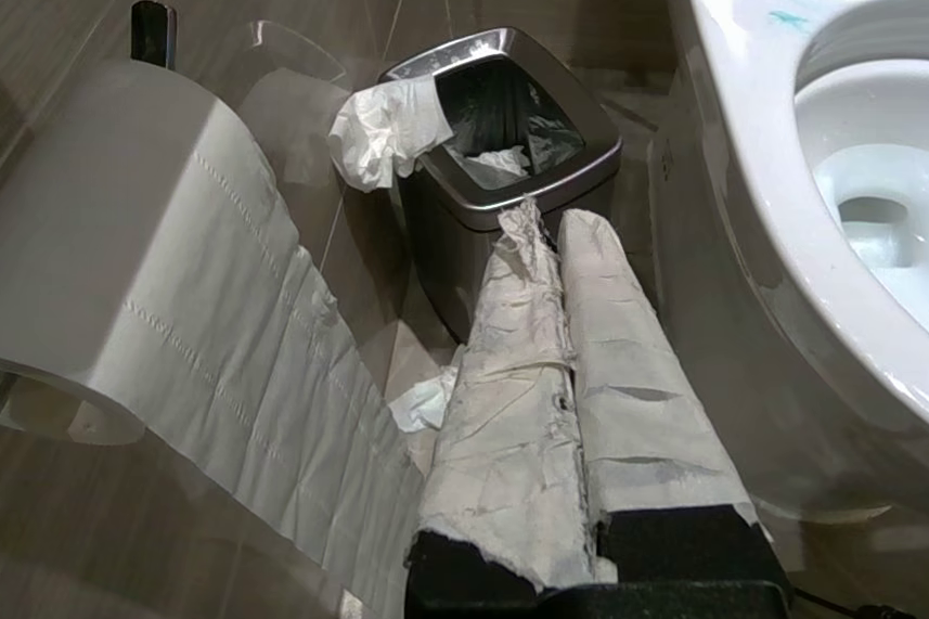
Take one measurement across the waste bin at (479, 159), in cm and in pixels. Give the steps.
Actual span ≈ 21.9 cm
Edges: (406, 223), (574, 77)
Span in pixels = √((574 - 406)² + (223 - 77)²) = 223 px
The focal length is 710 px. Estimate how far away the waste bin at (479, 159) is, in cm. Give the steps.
Distance from the camera = focal length · actual span / span in pixels = 710 · 21.9 / 223 = 69.7 cm
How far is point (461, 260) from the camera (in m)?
0.678
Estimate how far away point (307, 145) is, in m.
0.550
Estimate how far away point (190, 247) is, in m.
0.207
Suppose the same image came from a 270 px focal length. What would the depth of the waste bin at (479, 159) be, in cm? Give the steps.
Distance from the camera = focal length · actual span / span in pixels = 270 · 21.9 / 223 = 26.5 cm
